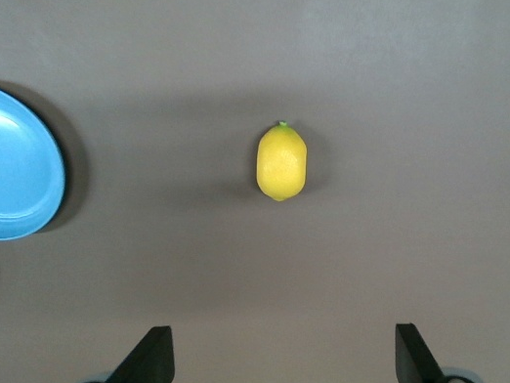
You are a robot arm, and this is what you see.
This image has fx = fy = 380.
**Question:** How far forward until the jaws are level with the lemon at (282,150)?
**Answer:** About 26.6cm.

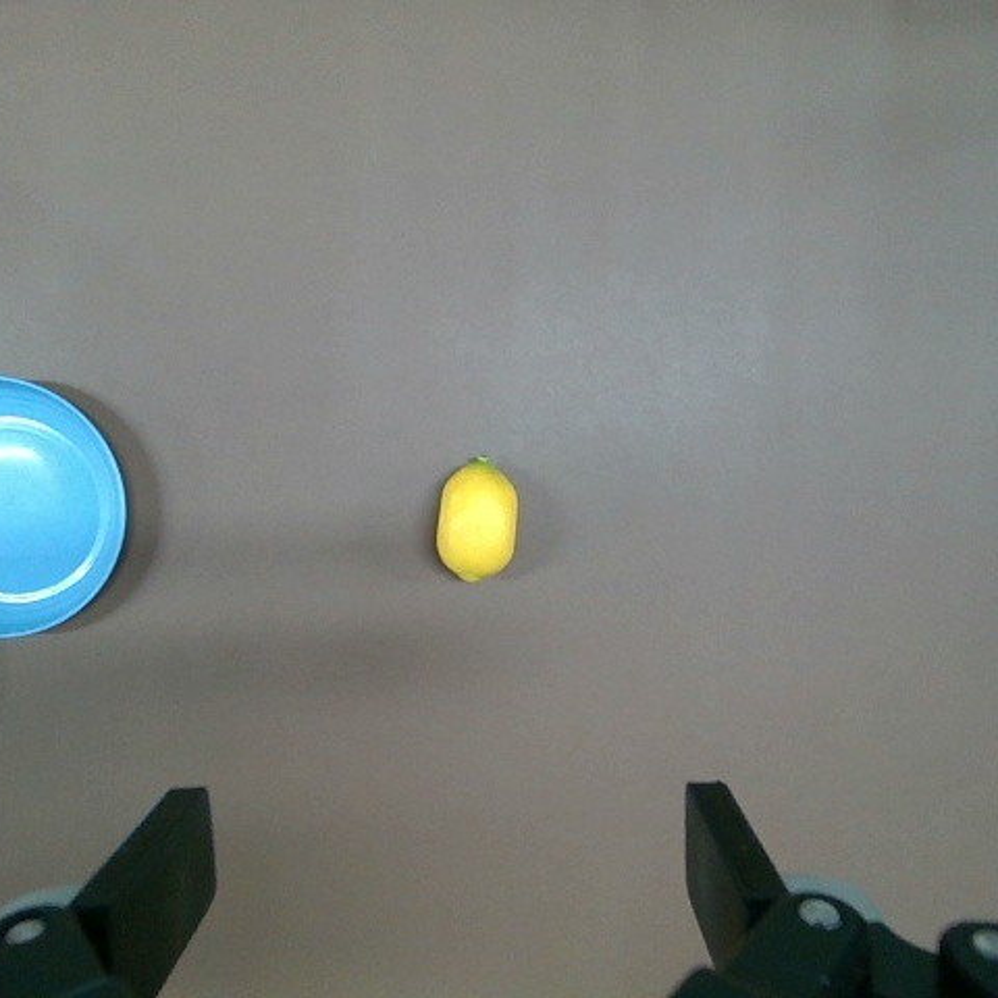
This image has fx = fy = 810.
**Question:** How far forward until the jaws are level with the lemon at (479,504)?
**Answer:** About 41.6cm.

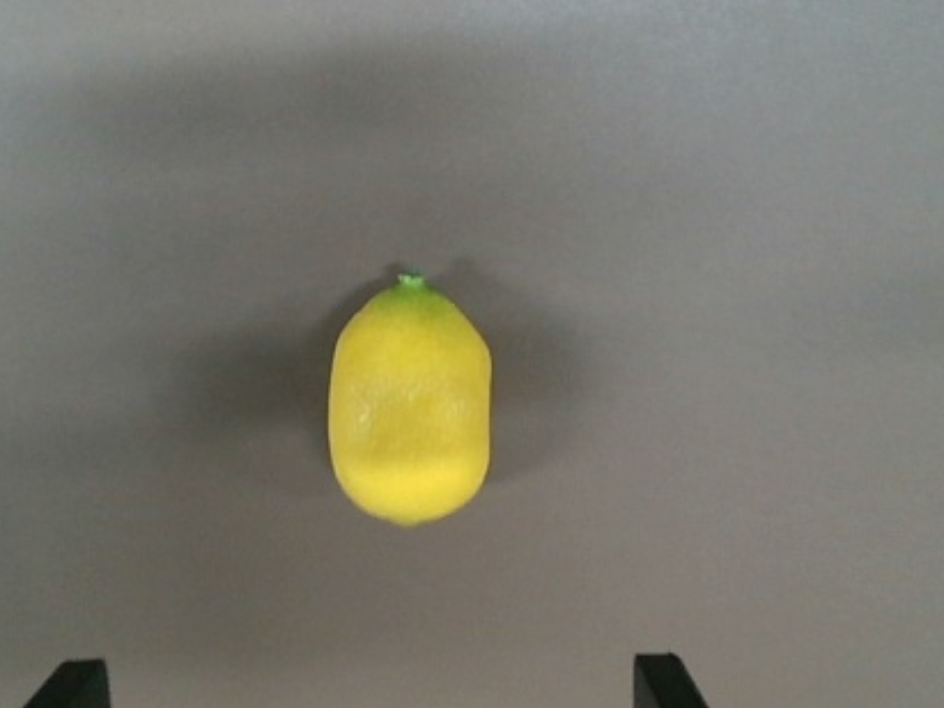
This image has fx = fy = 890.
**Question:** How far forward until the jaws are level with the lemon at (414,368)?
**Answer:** About 14.0cm.

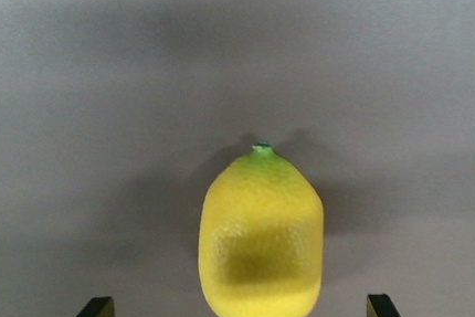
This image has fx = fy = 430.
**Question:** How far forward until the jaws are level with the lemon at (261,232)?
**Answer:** About 1.9cm.

